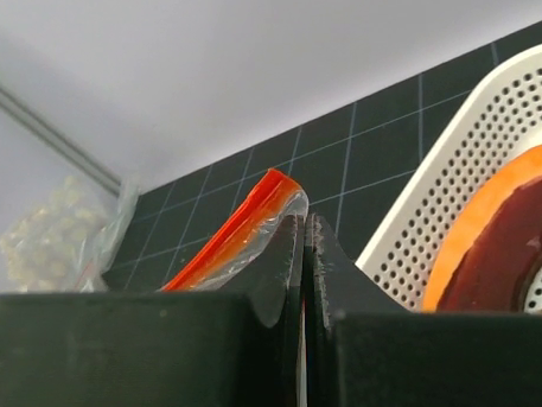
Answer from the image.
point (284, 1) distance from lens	24.8 inches
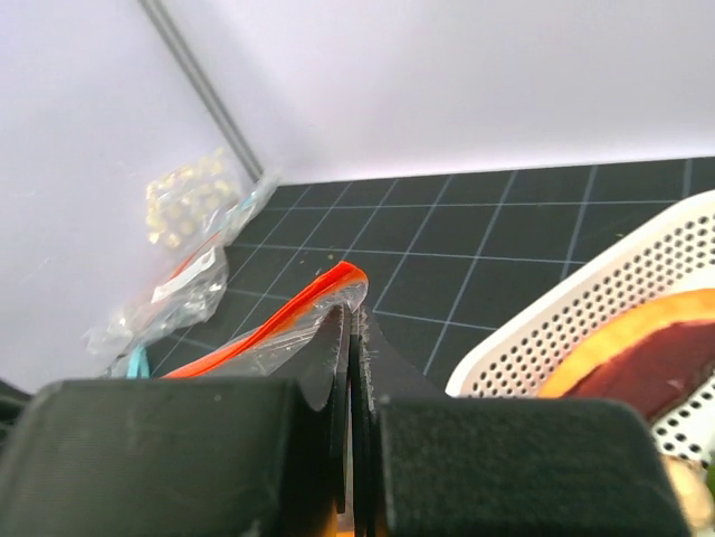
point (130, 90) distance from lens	30.1 inches
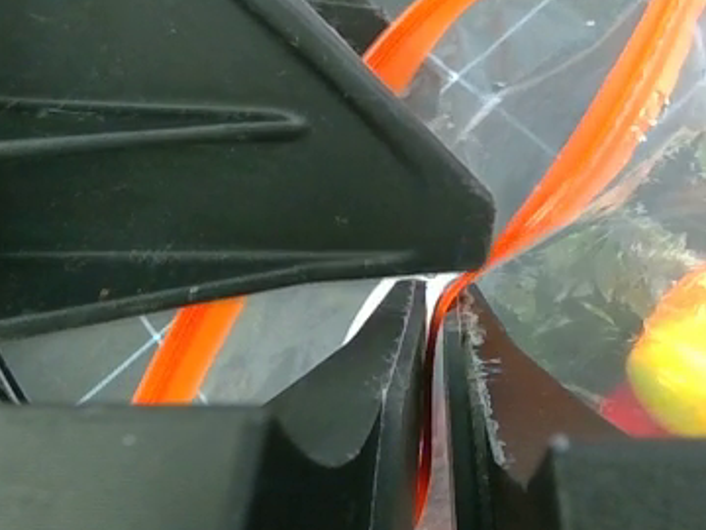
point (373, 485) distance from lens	2.7 inches
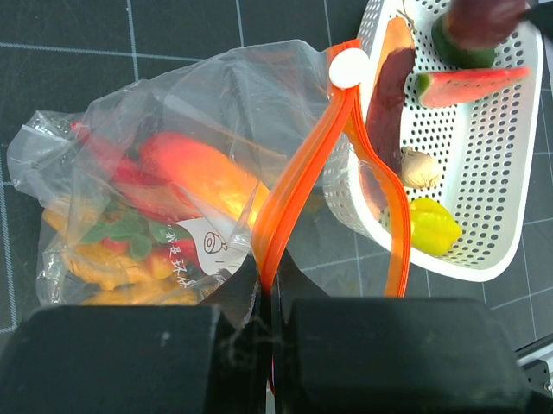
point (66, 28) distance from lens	10.9 inches
